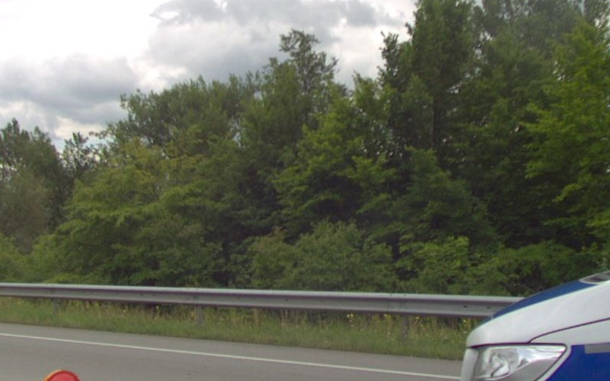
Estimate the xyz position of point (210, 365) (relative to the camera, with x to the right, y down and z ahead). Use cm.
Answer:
(-124, 221, 984)

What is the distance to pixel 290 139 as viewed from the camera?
73.8 ft

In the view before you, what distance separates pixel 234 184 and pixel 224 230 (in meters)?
1.32

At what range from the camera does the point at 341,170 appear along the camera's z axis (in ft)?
60.0

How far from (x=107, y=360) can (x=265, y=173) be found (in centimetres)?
1209

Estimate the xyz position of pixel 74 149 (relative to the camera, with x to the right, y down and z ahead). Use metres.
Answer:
(-23.76, -4.17, 77.87)

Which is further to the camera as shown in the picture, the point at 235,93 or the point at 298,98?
the point at 235,93

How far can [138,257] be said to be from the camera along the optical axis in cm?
1939

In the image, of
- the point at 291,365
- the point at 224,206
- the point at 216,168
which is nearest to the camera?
the point at 291,365

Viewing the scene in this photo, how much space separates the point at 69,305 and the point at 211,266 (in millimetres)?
3586

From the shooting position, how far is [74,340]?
12.6 meters

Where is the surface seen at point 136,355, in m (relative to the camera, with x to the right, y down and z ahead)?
(-2.36, 2.25, 10.52)

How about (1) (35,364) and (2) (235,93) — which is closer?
(1) (35,364)

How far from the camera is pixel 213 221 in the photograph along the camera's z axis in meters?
24.3

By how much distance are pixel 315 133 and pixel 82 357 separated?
10.9m

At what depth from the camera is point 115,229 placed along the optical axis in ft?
65.9

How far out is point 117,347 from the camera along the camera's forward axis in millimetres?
11629

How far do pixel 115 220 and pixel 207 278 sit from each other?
3.12m

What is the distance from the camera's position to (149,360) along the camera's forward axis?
10.3m

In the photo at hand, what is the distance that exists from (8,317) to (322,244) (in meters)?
6.77

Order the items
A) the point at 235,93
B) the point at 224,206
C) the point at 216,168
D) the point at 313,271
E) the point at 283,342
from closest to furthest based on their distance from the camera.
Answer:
1. the point at 283,342
2. the point at 313,271
3. the point at 224,206
4. the point at 216,168
5. the point at 235,93

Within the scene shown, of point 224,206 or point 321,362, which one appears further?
point 224,206

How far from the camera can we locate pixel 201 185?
73.3 feet
